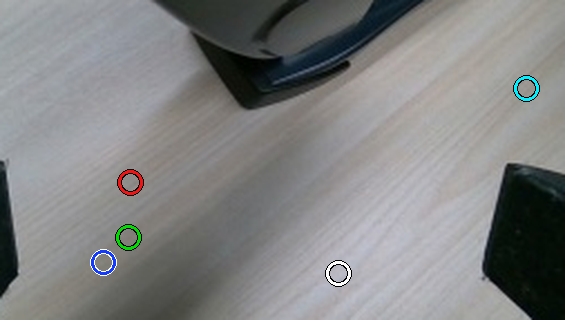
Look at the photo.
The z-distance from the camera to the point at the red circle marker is 0.165m.
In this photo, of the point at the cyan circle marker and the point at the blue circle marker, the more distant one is the point at the cyan circle marker.
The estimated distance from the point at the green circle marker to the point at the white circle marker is 0.078m.
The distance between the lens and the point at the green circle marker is 0.159m.
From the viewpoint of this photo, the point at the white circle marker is 0.183m away.
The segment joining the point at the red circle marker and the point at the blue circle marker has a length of 0.029m.
